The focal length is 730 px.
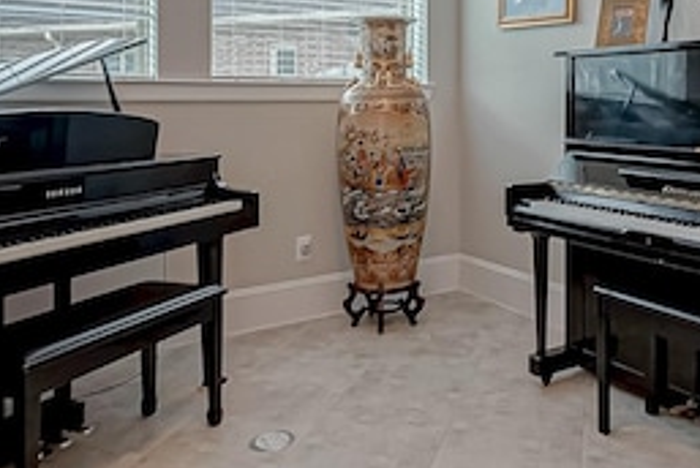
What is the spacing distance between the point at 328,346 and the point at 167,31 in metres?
1.55

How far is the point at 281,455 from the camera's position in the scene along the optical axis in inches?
96.4

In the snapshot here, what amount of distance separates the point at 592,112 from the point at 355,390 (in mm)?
1355

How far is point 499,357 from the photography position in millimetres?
3078

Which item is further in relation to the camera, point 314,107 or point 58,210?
point 314,107

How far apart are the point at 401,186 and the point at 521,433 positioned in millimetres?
1349

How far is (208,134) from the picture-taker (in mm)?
3450

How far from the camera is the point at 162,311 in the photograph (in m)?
2.48

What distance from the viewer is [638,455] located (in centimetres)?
222

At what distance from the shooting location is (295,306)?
3.74 m

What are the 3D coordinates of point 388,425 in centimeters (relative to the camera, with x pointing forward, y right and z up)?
(257, 16, -61)

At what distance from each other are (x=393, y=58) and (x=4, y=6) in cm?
158

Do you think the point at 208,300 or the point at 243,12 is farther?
the point at 243,12

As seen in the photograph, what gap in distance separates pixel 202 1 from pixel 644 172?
6.99 ft

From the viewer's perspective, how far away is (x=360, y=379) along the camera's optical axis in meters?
2.97

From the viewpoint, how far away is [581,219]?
2.36 m

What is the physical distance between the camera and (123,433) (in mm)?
2685

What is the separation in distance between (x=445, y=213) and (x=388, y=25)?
115cm

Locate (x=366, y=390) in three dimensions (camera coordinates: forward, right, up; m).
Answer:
(2.87, 0.09, -0.55)

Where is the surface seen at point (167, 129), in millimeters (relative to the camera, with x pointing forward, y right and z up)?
(3354, -761, 485)
